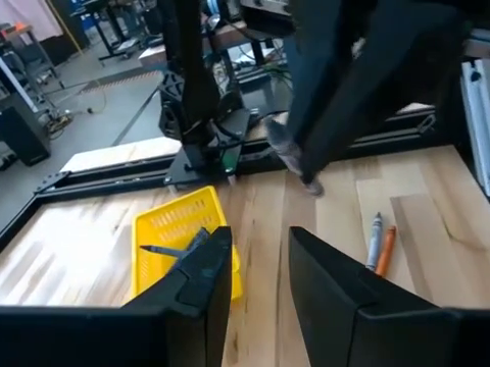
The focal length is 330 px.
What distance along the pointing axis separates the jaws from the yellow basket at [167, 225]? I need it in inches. Still 12.0 inches.
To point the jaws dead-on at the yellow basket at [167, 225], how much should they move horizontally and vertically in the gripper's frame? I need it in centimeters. Move the gripper 9.9 centimeters to the left and 14.7 centimeters down.
